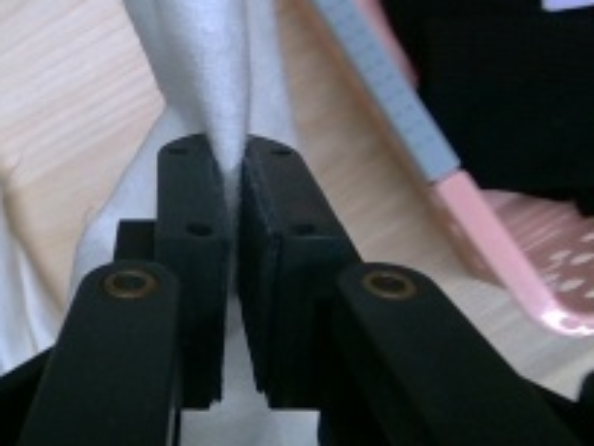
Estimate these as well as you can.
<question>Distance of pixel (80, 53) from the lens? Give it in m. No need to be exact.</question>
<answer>0.28 m</answer>
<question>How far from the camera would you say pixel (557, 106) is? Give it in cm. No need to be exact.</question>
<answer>29 cm</answer>
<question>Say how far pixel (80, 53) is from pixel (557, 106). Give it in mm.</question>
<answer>211 mm</answer>
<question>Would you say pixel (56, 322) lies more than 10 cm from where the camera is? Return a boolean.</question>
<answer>True</answer>
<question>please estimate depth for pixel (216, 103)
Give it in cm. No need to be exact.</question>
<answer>10 cm</answer>
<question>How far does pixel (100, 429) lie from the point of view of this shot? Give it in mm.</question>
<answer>53 mm</answer>
